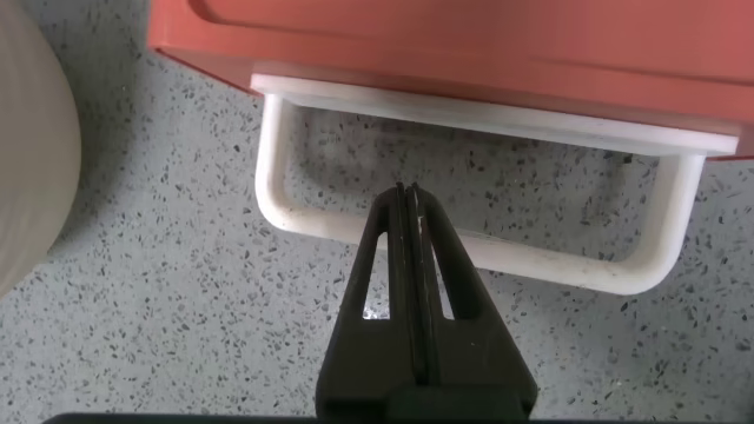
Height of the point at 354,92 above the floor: 5.8 cm
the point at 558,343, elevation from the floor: 0.0 cm
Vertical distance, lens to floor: 18.0 cm
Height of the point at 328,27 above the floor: 7.6 cm
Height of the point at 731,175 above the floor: 0.0 cm
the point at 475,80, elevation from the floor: 7.7 cm
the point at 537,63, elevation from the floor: 7.7 cm
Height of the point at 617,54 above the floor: 7.6 cm
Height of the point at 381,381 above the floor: 11.4 cm
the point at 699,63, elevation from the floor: 7.6 cm
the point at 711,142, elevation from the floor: 5.7 cm
